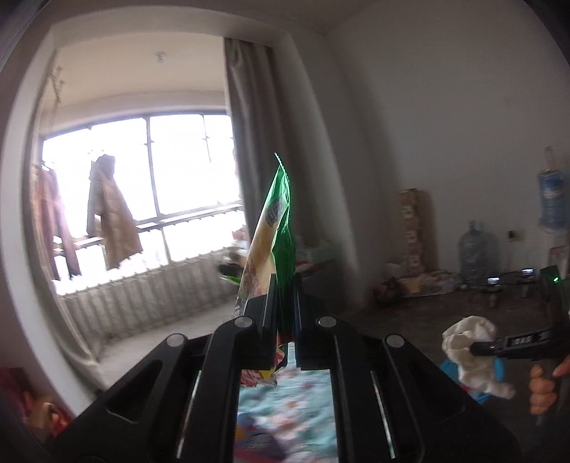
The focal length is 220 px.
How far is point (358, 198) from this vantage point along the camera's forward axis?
165.8cm

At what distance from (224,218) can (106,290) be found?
1.63 metres

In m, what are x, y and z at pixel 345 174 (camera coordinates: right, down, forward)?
(0.446, -0.396, 1.592)

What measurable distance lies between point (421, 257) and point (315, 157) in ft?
3.92

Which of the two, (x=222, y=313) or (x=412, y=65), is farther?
(x=222, y=313)

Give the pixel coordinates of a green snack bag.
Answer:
[276, 228]

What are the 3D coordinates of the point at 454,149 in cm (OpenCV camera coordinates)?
(134.7, -62.5, 130.6)

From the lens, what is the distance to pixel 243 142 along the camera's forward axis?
1.47 metres

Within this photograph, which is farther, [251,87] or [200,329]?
[200,329]

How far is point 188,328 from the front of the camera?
1.79 metres

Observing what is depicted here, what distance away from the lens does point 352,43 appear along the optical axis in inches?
63.79

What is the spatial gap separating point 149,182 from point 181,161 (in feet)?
1.63

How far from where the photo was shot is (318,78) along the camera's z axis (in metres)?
1.57

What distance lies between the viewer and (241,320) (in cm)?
7.9

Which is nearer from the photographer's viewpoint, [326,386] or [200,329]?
[326,386]

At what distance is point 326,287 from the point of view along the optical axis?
151.6 cm

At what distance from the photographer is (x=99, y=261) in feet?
5.29

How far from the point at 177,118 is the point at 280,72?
1587 millimetres

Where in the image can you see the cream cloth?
[460, 355]
